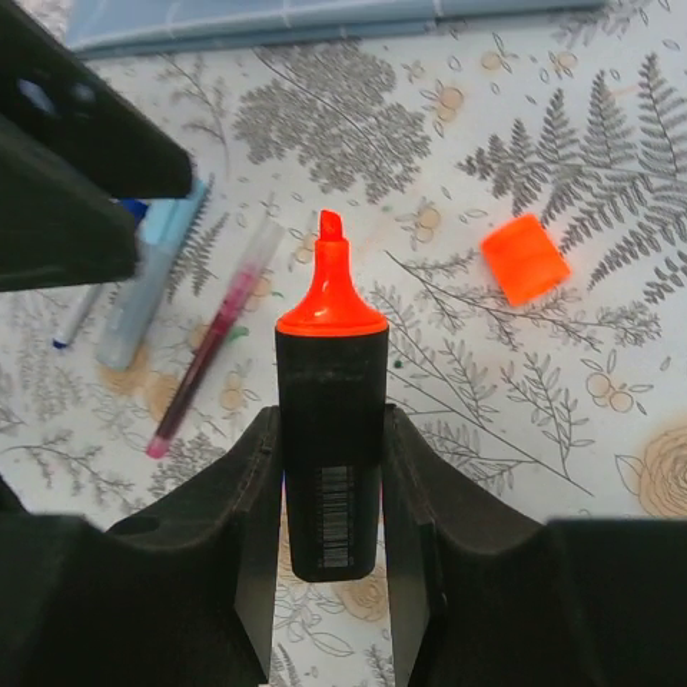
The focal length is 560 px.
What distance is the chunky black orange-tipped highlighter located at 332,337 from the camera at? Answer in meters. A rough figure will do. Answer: From where the picture was taken, the chunky black orange-tipped highlighter located at 332,337 is about 0.13 m away.
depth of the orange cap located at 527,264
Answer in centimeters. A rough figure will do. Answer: Relative to the camera, the orange cap located at 527,264 sits at a depth of 23 cm.
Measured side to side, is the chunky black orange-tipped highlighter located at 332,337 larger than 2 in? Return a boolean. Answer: false
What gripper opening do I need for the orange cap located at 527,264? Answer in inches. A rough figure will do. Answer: To grasp the orange cap located at 527,264, the gripper must open about 1 in.
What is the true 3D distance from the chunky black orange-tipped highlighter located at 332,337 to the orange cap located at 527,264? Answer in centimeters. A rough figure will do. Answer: Straight-line distance, the chunky black orange-tipped highlighter located at 332,337 to the orange cap located at 527,264: 13 cm.
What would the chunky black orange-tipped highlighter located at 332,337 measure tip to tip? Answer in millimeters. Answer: A ruler laid along the chunky black orange-tipped highlighter located at 332,337 would read about 97 mm.
